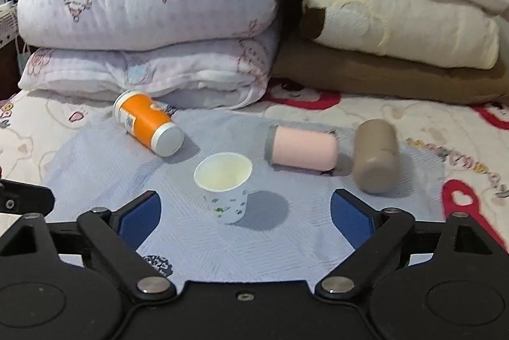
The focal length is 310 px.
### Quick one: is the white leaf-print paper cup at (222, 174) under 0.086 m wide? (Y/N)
Y

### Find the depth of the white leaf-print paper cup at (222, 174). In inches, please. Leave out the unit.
15.5

